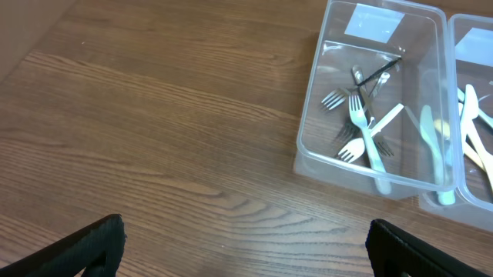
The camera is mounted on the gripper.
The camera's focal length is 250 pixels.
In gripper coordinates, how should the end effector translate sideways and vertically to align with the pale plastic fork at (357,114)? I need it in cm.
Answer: right 17.8 cm; down 6.9 cm
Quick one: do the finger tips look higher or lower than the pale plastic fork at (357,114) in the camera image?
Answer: lower
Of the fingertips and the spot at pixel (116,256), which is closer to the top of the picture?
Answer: the fingertips
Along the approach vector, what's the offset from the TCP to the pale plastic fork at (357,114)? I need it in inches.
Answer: about 12.2 in
